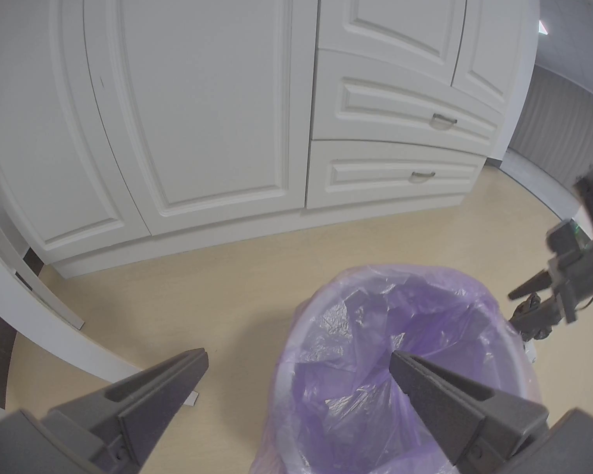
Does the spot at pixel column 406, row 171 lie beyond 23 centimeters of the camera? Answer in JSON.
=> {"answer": true}
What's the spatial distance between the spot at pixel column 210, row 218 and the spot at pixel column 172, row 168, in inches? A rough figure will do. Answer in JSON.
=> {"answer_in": 6}
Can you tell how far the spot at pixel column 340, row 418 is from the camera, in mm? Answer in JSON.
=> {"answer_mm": 169}
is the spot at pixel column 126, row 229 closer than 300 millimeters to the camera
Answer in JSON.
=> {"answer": false}
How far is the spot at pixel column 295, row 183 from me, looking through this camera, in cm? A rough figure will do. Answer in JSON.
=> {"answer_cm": 48}
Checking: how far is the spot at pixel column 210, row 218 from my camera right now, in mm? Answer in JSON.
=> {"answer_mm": 469}
